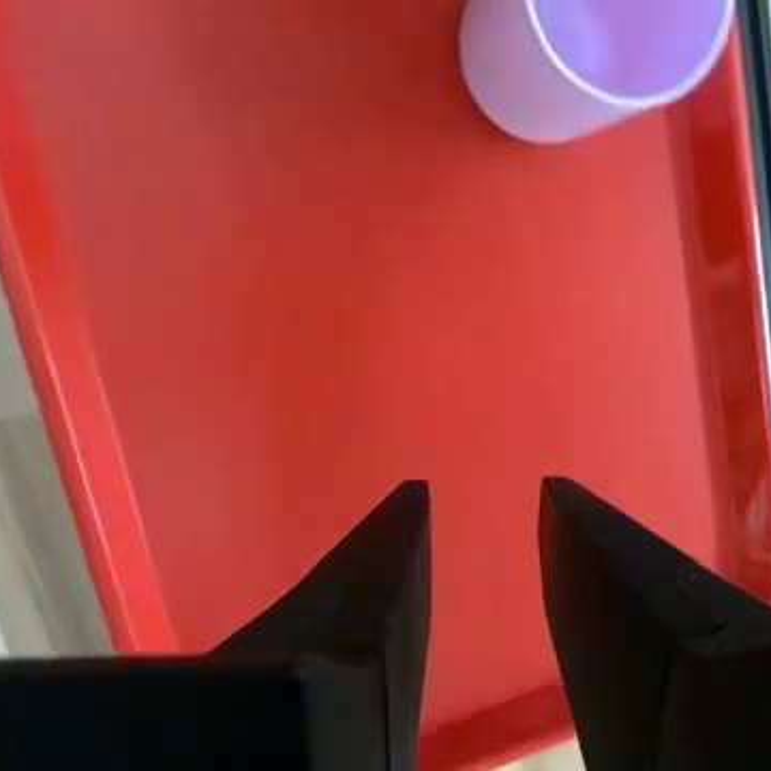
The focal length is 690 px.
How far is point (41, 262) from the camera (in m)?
0.290
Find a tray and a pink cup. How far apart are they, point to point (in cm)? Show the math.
Tray: at (352, 296), depth ≈ 33.2 cm
Pink cup: at (547, 93), depth ≈ 27.0 cm
Difference across the image ≈ 10.9 cm
Depth difference = 33.2 − 27.0 = 6.2 cm
Total distance = √(difference across the image² + depth difference²) = √(10.9² + 6.2²) = 12.5 cm
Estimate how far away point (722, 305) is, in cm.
37.8
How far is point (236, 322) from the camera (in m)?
0.319
